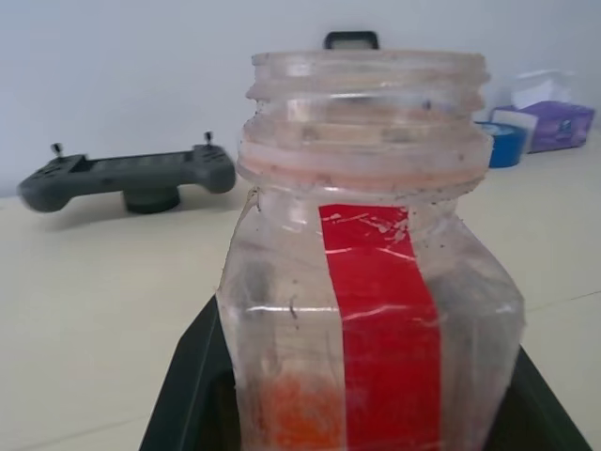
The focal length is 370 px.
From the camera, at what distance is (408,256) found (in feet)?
0.208

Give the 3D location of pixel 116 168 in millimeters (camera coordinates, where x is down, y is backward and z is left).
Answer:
(-62, -388, 194)

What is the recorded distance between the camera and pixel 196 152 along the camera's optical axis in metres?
0.419

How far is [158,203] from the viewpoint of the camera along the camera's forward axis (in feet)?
1.349

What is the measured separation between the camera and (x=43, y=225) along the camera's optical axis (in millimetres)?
392

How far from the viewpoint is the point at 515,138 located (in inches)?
20.56

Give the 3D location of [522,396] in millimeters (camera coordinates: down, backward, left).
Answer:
(29, -63, -38)

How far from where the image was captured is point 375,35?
1.725 ft

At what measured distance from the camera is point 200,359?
0.063 m

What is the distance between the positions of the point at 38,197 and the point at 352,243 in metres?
0.389

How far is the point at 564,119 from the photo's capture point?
568mm

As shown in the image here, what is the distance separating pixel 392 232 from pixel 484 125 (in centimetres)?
61.3

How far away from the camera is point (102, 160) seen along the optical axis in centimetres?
42.2

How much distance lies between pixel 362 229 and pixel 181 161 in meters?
0.377

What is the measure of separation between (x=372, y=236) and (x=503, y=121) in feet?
2.161

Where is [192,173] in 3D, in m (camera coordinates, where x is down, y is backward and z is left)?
(-0.056, -0.384, 0.113)

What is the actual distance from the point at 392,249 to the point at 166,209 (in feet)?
1.297
